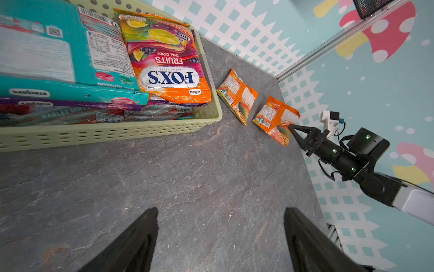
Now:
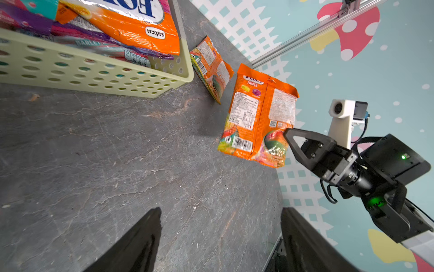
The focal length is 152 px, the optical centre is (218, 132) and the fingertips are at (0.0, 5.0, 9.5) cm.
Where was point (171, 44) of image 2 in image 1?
[206, 96]
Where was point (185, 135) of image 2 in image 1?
[219, 156]
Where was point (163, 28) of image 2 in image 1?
[199, 87]
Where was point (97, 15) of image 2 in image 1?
[163, 92]
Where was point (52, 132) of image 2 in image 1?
[142, 164]
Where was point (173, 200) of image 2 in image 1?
[213, 209]
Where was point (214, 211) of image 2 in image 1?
[247, 220]
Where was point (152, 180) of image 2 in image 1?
[197, 193]
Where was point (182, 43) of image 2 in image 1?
[213, 93]
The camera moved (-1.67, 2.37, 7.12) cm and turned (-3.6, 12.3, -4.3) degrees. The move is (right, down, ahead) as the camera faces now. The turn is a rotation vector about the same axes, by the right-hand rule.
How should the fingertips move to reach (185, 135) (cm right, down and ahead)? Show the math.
Same point in image 1: (219, 156)
Lens distortion: small, but non-square pixels can throw off triangulation
Depth by eye ≈ 29.3 cm
Right of the camera ≈ -6.5 cm
Down from the camera ≈ 0.7 cm
From the fingertips = (right, down, depth) − fingertips = (-6.5, 0.7, 29.3) − (0.0, 5.0, 9.5) = (-6.5, -4.3, 19.8) cm
Is that point where the fingertips would close? no
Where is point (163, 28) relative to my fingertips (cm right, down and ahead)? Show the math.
Same point in image 1: (199, 87)
Lens distortion: small
Without the rotation = (199, 87) rotated by (3.6, -12.3, 4.3) degrees = (168, 71)
Disparity in y = 71 − 28 = 43 px
Pixels from centre = 71 − 132 = -61 px
Depth = (focal length × move down − pixels from centre × move ahead) / disparity = (152 × 2.37 − (-61) × 7.12) / 43 = (360.24 − (-434.32)) / 43 = 794.56 / 43 = 18.5 cm
Right of the camera ≈ -6.8 cm
Down from the camera ≈ -11.8 cm
From the fingertips = (right, down, depth) − fingertips = (-6.8, -11.8, 18.5) − (0.0, 5.0, 9.5) = (-6.8, -16.8, 9.0) cm
Is that point where the fingertips would close? no
